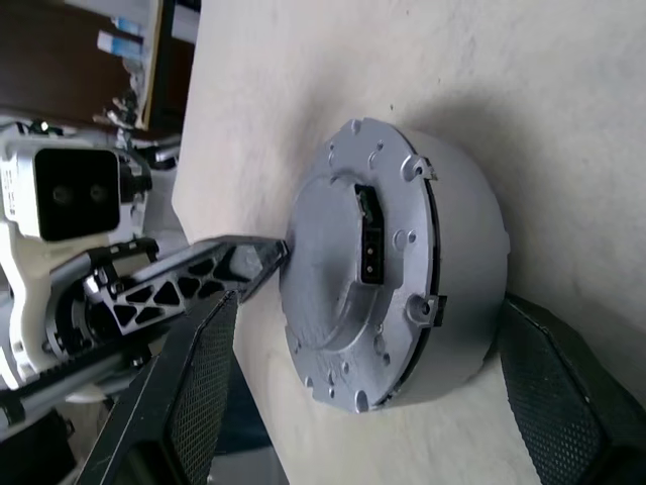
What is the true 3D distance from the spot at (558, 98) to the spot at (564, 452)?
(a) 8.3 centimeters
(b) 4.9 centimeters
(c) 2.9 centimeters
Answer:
(a)
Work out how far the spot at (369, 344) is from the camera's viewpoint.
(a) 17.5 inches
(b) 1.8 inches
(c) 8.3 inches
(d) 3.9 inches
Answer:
(d)
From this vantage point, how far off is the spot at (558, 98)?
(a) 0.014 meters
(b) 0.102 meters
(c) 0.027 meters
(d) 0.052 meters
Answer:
(b)
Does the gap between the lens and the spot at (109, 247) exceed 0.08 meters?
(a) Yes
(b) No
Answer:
(a)
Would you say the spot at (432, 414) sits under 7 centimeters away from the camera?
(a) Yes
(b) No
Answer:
(b)
